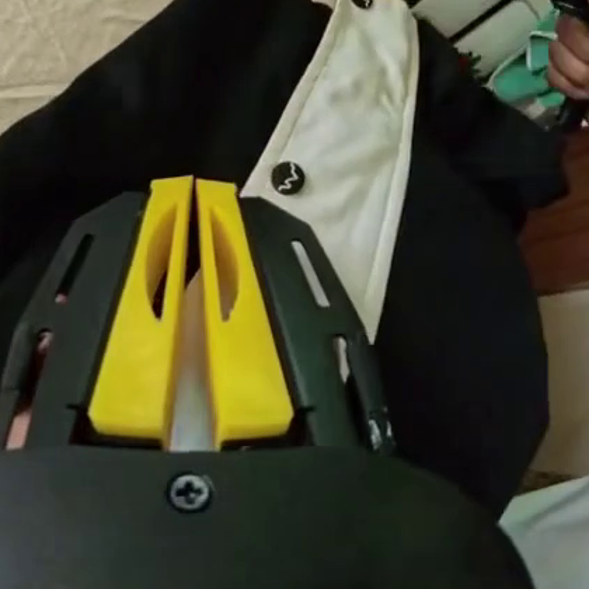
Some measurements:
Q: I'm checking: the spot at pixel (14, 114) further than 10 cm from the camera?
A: Yes.
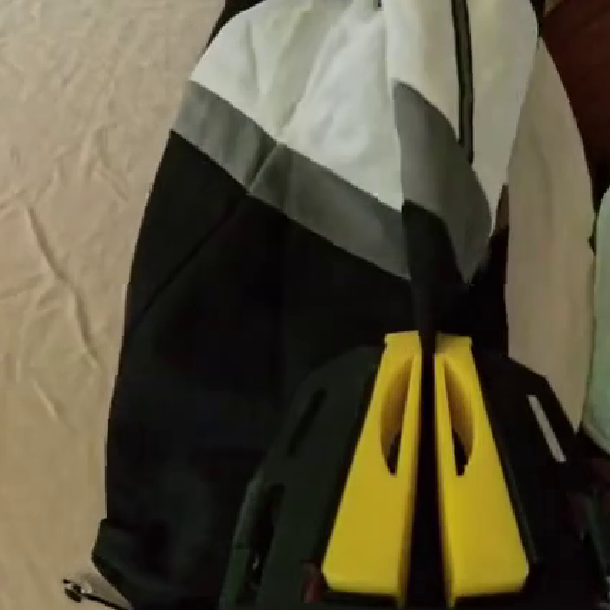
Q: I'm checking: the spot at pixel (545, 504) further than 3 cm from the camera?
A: Yes.
